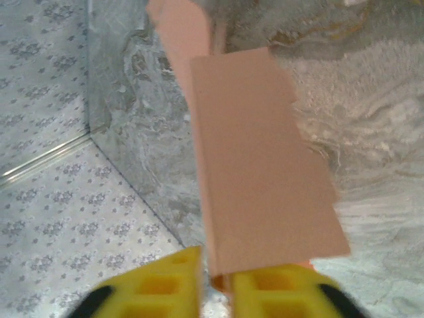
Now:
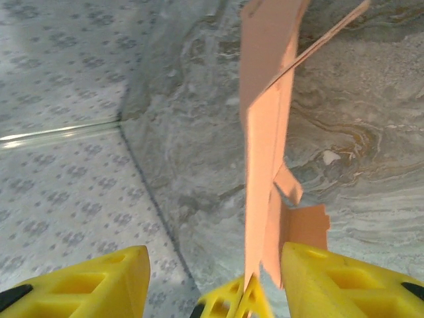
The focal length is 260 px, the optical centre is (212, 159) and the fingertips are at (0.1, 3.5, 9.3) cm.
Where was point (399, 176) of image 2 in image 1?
[362, 187]
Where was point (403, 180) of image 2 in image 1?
[366, 191]
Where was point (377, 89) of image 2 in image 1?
[327, 108]
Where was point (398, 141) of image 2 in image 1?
[356, 157]
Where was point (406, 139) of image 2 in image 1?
[363, 155]
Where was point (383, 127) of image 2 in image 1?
[339, 144]
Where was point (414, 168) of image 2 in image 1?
[375, 181]
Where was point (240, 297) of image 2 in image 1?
out of view
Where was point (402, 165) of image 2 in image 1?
[364, 178]
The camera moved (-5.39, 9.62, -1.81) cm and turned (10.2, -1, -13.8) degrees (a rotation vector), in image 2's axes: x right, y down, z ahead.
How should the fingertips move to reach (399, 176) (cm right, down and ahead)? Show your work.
In image 1: (362, 187)
Lens distortion: small
Without the rotation = (362, 187) rotated by (-10.2, 1, 13.8) degrees = (358, 274)
Disparity in y = 274 - 176 = 98 px
Pixels from centre = 274 - 159 = 115 px
Depth = (focal length * move down - pixels from centre * move ahead) / disparity = (260 * 9.62 - 115 * (-1.81)) / 98 = (2501.2 - (-208.15)) / 98 = 2709.35 / 98 = 27.6 cm
Right of the camera ~ 20.0 cm
Down from the camera ~ 1.9 cm
From the fingertips = (right, down, depth) - fingertips = (20.0, 1.9, 27.6) - (0.1, 3.5, 9.3) = (19.9, -1.6, 18.3) cm
Between the fingers? no
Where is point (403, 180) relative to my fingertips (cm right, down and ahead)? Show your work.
In image 1: (366, 191)
Lens distortion: small
Without the rotation = (366, 191) rotated by (-10.2, 1, 13.8) degrees = (362, 279)
Disparity in y = 279 - 180 = 99 px
Pixels from centre = 279 - 159 = 120 px
Depth = (focal length * move down - pixels from centre * move ahead) / disparity = (260 * 9.62 - 120 * (-1.81)) / 99 = (2501.2 - (-217.2)) / 99 = 2718.4 / 99 = 27.5 cm
Right of the camera ~ 20.4 cm
Down from the camera ~ 2.3 cm
From the fingertips = (right, down, depth) - fingertips = (20.4, 2.3, 27.5) - (0.1, 3.5, 9.3) = (20.3, -1.2, 18.2) cm
Between the fingers? no
